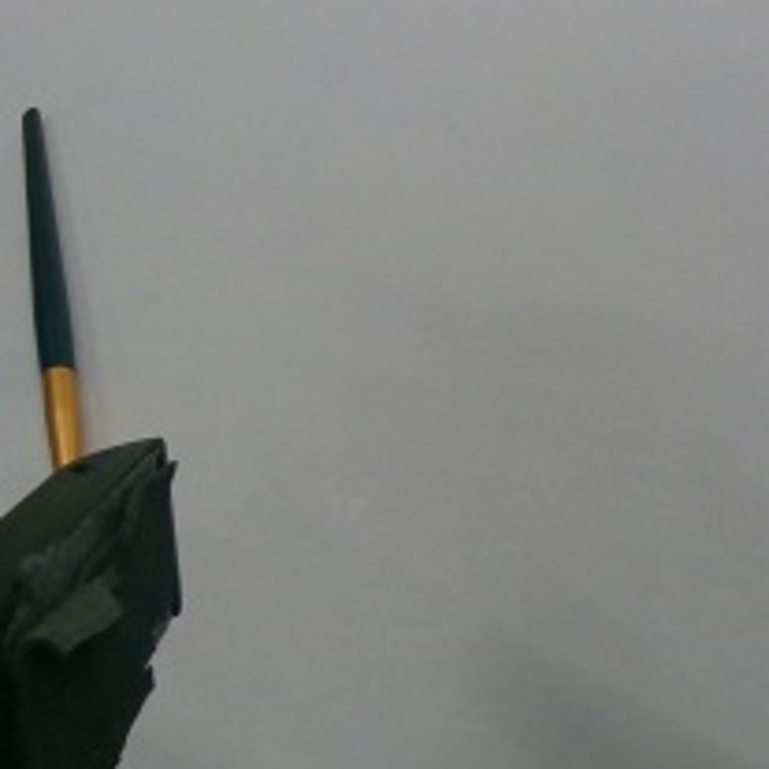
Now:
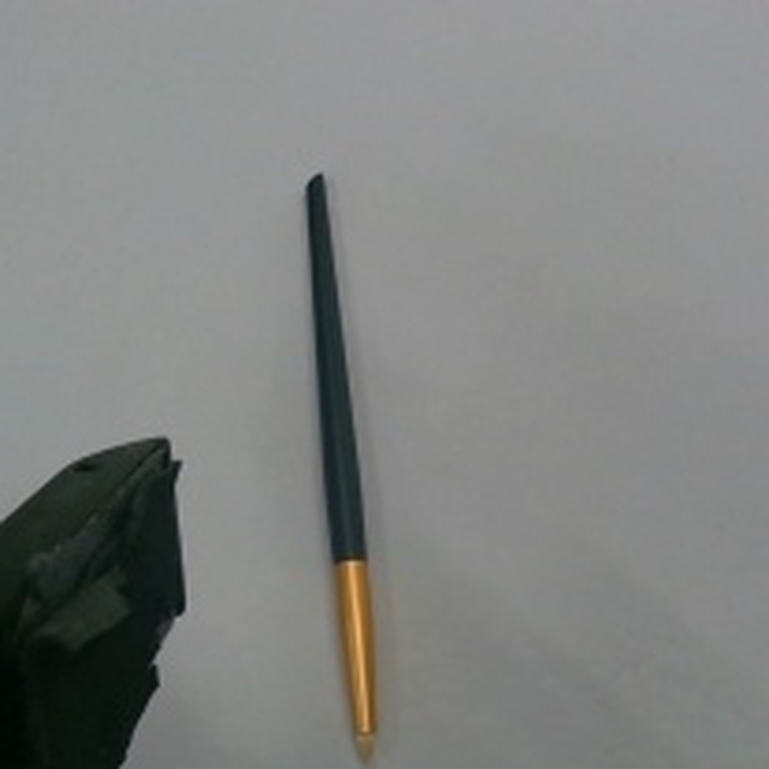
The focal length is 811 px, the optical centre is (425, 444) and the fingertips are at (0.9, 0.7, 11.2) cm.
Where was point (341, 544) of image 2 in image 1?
[47, 360]
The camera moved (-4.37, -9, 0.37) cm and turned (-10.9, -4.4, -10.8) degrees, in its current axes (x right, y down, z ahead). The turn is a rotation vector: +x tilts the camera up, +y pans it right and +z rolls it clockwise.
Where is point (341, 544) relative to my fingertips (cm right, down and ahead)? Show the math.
Match in image 1: (47, 360)
Lens distortion: small
Without the rotation = (47, 360) rotated by (10.9, 4.4, 10.8) degrees = (142, 139)
Parallax in y = 139 − 544 = -405 px
Pixels from centre = 139 − 444 = -305 px
Depth = (focal length × move down − pixels from centre × move ahead) / parallax = (811 × (-9) − (-305) × 0.37) / (-405) = (-7299 − (-112.85)) / (-405) = -7186.15 / (-405) = 17.7 cm
Right of the camera = (x − centre x) × depth / focal length = (341 − 425) × 17.7 / 811 = -1.8 cm
Down from the camera = (y − centre y) × depth / focal length = (544 − 444) × 17.7 / 811 = 2.2 cm
From the fingertips = (right, down, depth) − fingertips = (-1.8, 2.2, 17.7) − (0.9, 0.7, 11.2) = (-2.7, 1.5, 6.5) cm
Would closing now pinch that exact spot? no
